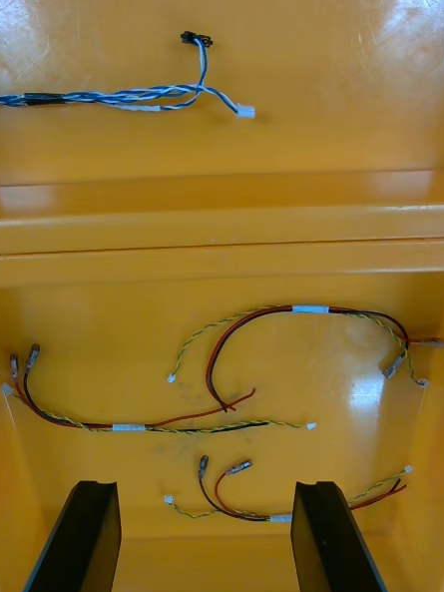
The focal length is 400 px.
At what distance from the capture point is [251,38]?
19.0 cm

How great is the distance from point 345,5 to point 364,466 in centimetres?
30.4

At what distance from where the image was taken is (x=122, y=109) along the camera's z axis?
0.650 feet

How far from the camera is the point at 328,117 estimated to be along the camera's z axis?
0.678 feet

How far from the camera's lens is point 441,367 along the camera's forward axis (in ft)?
0.87

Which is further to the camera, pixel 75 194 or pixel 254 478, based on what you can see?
pixel 254 478

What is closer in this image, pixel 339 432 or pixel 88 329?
pixel 88 329

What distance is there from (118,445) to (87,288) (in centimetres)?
12.9

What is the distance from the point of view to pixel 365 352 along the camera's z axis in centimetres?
26.8

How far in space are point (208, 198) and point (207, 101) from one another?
58 mm

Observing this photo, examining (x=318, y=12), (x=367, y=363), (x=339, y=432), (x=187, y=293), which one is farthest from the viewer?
(x=339, y=432)

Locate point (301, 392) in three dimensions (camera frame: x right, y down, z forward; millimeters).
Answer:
(56, 68, 279)

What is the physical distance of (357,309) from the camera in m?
0.25

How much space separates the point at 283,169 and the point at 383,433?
211mm

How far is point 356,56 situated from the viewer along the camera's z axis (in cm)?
19.6

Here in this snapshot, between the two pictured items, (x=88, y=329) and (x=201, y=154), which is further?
(x=88, y=329)

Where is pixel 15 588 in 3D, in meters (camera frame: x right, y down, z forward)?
(-0.155, 0.219, 0.283)

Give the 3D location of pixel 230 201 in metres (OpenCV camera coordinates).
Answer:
(0.004, -0.042, 0.175)

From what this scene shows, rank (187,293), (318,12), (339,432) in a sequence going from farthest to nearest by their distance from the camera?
(339,432), (187,293), (318,12)

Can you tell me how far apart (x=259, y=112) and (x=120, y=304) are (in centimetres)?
13.6

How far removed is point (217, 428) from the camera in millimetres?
289

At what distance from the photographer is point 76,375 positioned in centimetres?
26.4

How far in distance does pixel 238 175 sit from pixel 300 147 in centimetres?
3.6
